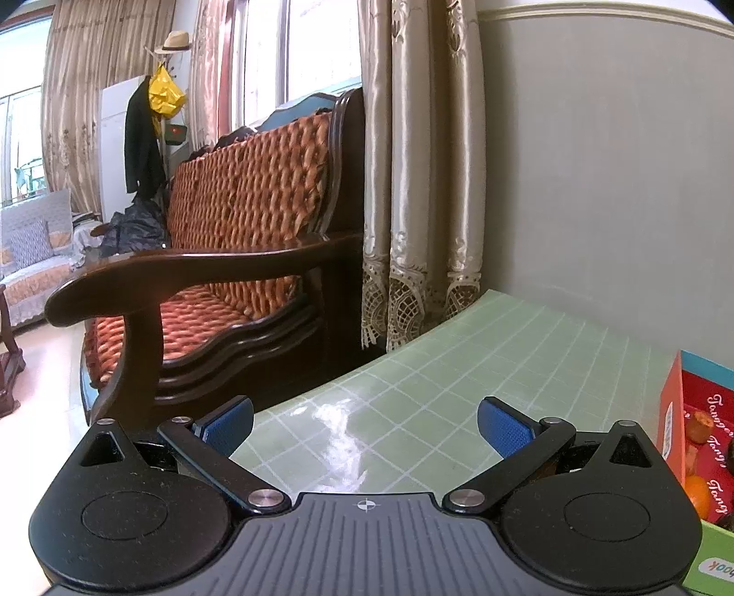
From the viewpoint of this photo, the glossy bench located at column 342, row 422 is 26 centimetres away.
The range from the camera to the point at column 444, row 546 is 5 centimetres.
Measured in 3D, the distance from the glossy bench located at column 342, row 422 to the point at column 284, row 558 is 22 centimetres.
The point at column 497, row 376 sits 32 centimetres from the camera.
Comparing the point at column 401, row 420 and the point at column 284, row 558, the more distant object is the point at column 401, row 420.
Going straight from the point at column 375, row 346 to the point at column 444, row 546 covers 59 centimetres.
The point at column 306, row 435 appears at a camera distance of 25 centimetres.
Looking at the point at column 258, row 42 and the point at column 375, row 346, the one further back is the point at column 258, row 42.
